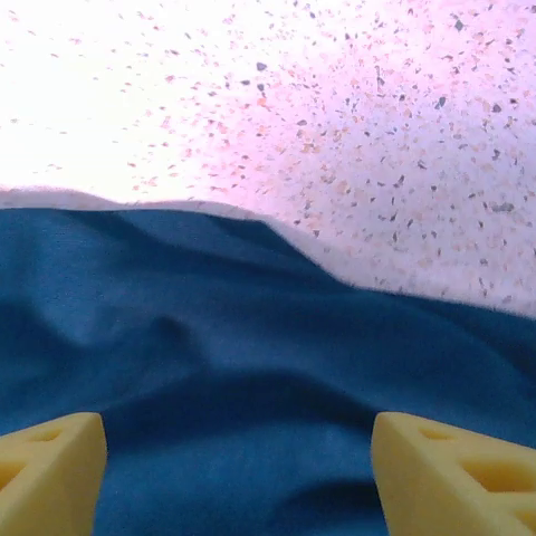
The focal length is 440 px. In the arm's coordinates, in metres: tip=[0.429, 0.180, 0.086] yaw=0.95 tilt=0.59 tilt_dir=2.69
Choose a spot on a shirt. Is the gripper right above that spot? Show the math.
Shirt: pixel (208, 369)
Going straight down, the gripper lands at: (254, 396)
Gap right in the image ~ -0.016 m
Gap up in the image ~ 0.009 m
Image right, in the arm's axes = (cos(yaw), sin(yaw)) = (cos(0.95), sin(0.95)) = (0.582, 0.813)
Image up, in the arm's axes = (-sin(yaw), cos(yaw)) = (-0.813, 0.582)
Move = gap right * image right + gap up * image up = -0.016 * (0.582, 0.813) + 0.009 * (-0.813, 0.582) = (-0.017, -0.008) m
Target = tip + move = (0.429, 0.180) + (-0.017, -0.008) = (0.412, 0.172) m
Length of the move = sqrt((-0.017)**2 + (-0.008)**2) = 0.019 m
Lined up (within 0.02 m)? 0.019 < 0.02, so yes
